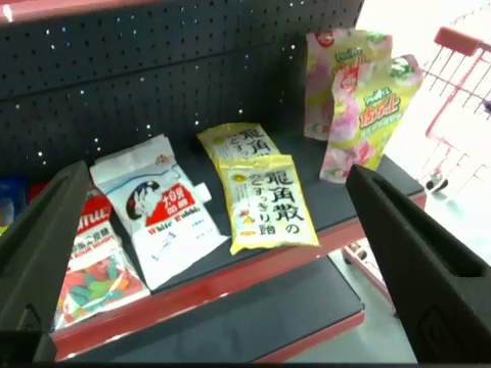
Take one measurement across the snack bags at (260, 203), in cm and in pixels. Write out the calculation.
Actual size ≈ 12.5 cm
Edge pixels: (227, 208), (303, 198)
Apparent size = √((303 - 227)² + (208 - 198)²) = 77 px
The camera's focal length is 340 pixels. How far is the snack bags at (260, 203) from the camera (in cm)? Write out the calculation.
Depth = focal length × actual size / apparent size = 340 × 12.5 / 77 = 55.2 cm
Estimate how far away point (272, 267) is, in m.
0.518
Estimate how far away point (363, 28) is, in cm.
67.5
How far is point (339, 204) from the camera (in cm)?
56.9
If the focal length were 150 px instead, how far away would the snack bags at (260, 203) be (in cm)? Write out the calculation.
Depth = focal length × actual size / apparent size = 150 × 12.5 / 77 = 24.4 cm
